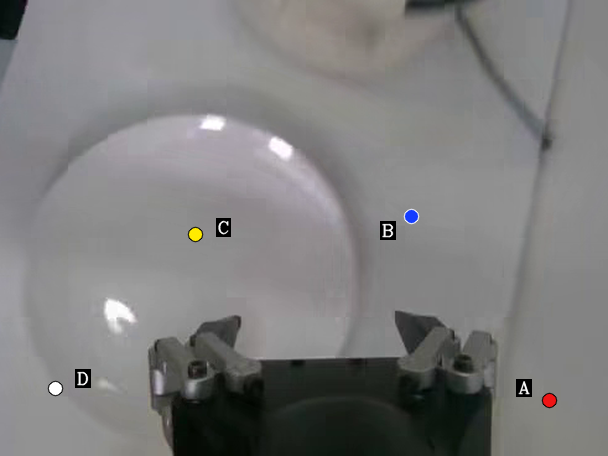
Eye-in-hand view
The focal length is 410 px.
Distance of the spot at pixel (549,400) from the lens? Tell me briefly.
Close to 439 mm.

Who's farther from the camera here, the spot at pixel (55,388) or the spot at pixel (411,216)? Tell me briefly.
The more distant is the spot at pixel (411,216).

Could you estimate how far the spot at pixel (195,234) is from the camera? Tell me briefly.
I'd say 410 mm.

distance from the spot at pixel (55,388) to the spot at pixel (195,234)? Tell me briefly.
Somewhere around 191 mm.

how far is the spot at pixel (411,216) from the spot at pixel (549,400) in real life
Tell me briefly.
Looks like 253 mm.

